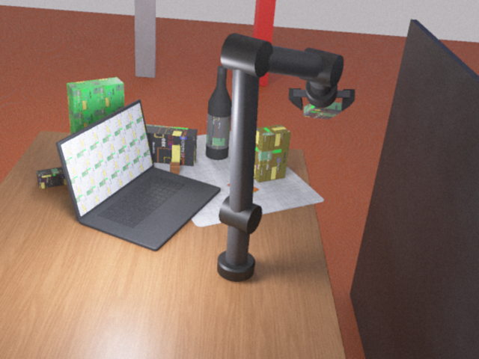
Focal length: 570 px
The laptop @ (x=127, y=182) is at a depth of 5 feet.
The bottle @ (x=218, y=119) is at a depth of 6 feet.
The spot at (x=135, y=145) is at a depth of 5 feet.
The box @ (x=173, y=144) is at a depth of 6 feet.
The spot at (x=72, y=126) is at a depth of 6 feet.
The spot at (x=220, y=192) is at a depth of 5 feet.
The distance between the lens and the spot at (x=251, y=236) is 5 feet.
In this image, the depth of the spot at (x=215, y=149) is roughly 6 feet.
